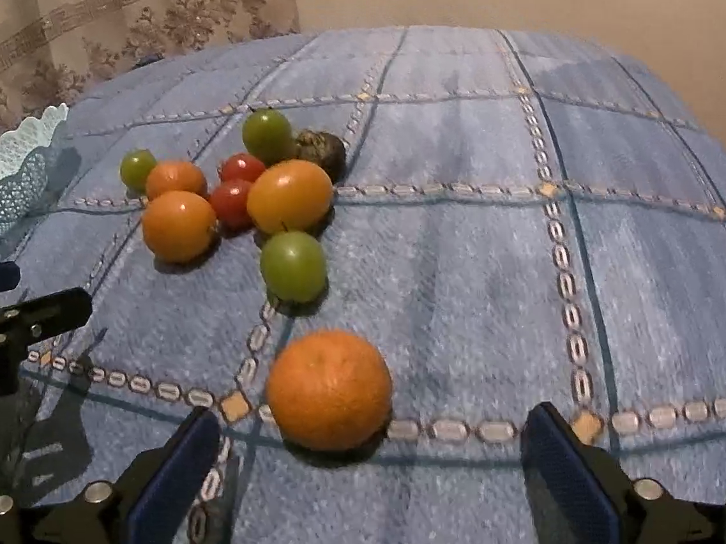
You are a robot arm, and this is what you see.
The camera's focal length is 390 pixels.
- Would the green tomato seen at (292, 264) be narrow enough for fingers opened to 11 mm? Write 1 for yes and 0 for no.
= 0
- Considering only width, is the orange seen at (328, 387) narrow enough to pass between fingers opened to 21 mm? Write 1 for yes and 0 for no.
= 0
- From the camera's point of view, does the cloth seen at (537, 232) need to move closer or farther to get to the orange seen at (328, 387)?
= closer
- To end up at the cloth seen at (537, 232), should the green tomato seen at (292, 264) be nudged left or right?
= right
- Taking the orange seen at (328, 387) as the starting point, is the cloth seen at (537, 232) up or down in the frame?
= up
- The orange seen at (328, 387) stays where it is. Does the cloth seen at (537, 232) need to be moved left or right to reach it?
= left
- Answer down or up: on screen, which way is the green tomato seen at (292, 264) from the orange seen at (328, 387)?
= up
